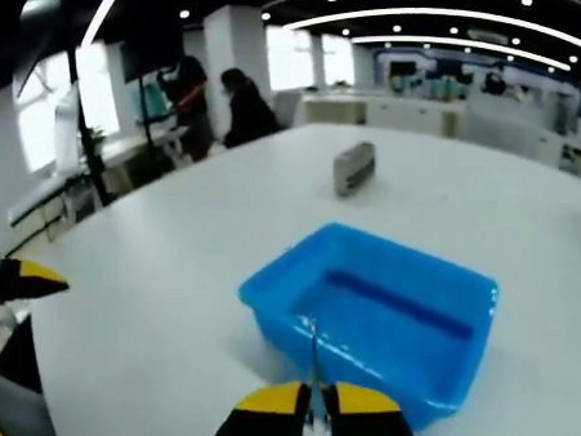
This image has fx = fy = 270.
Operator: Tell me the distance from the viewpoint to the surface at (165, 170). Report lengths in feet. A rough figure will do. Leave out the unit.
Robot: 7
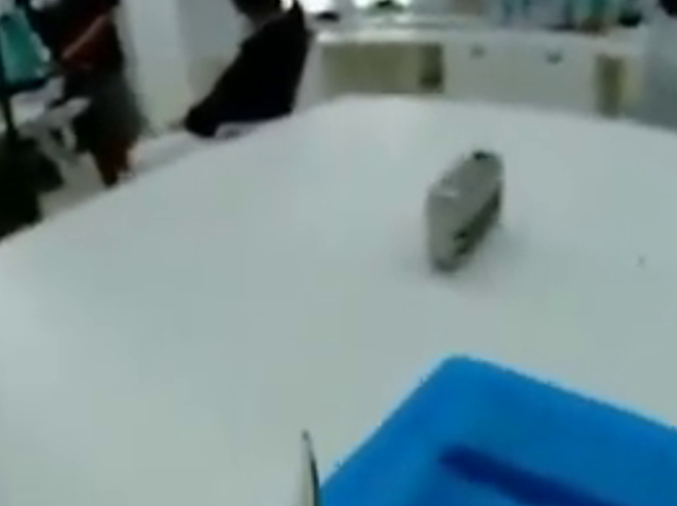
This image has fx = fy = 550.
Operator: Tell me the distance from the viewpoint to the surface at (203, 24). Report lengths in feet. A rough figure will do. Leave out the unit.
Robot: 11
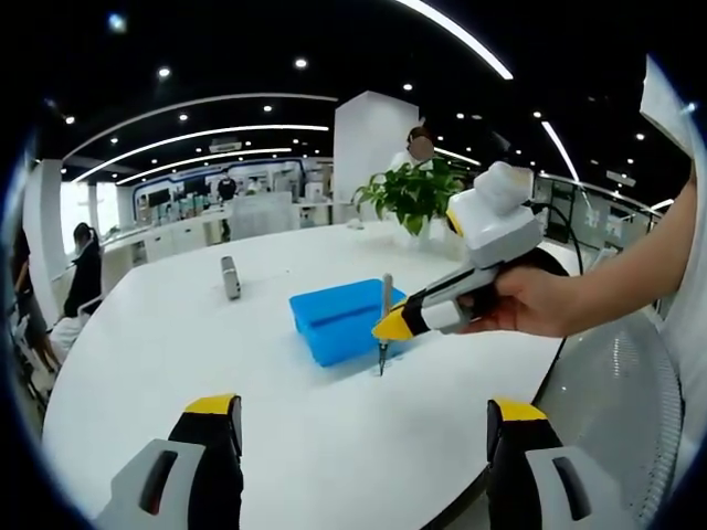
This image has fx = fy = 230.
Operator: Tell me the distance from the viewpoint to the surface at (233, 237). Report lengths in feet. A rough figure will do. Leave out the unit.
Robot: 4
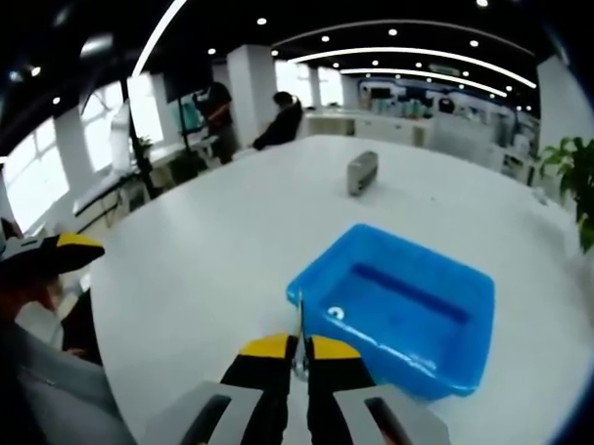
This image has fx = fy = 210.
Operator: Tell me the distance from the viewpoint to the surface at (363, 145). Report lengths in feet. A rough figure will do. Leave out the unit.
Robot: 3
